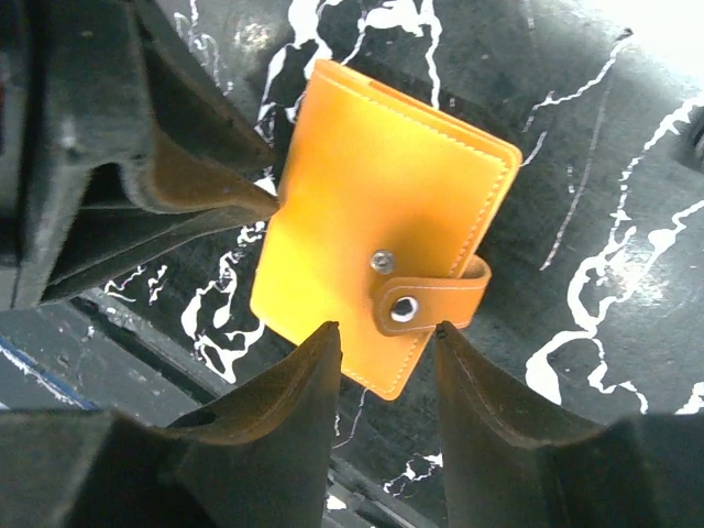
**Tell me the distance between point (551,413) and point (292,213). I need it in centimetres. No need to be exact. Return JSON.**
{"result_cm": 12}

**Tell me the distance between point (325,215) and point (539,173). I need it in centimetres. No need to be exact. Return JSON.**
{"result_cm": 7}

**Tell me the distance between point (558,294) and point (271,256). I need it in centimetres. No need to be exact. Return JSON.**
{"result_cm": 11}

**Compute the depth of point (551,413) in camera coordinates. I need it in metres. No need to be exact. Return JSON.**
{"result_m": 0.08}

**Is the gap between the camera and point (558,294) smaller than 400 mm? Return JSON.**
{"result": true}

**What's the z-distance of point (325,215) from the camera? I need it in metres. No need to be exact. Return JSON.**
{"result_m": 0.17}

